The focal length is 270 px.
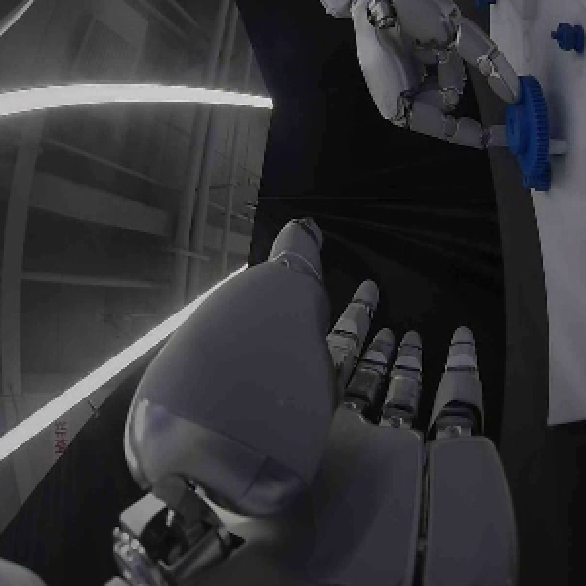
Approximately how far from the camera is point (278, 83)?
53.32 inches

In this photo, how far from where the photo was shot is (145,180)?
1.967m

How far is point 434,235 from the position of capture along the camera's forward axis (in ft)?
2.874

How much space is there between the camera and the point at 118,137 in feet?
5.591

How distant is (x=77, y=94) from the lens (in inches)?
36.20

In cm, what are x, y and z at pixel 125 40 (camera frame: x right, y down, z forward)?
(-137.6, -161.1, 151.4)

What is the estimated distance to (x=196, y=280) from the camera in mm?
2142

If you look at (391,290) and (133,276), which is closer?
(391,290)

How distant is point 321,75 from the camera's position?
1.213m

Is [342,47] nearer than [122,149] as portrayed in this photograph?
Yes

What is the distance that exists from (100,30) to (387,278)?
2.431 metres

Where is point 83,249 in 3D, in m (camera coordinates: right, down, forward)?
(-1.583, -0.216, 1.642)

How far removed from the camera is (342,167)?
118.3 cm

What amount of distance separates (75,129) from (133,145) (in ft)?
1.655

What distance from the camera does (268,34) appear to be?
1145 millimetres

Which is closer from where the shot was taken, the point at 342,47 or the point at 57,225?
the point at 342,47

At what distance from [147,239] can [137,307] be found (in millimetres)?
485

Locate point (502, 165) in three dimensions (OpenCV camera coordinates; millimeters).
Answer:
(256, -113, 250)

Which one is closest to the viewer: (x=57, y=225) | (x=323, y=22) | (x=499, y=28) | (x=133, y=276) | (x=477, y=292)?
(x=499, y=28)

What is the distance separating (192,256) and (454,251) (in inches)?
74.57

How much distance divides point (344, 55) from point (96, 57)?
6.136 ft

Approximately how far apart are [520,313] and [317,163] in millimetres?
1189

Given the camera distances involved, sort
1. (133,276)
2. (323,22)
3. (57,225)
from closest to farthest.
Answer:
(323,22), (57,225), (133,276)
